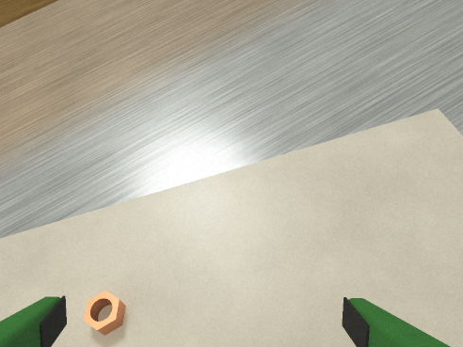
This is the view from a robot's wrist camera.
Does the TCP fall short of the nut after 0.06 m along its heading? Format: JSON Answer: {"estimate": false}
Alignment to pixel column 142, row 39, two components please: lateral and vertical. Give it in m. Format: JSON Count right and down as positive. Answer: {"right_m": -0.053, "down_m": -0.138}
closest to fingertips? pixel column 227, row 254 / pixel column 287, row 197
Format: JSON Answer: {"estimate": "pixel column 227, row 254"}
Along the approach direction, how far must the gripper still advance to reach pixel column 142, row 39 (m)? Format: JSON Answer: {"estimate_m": 0.214}
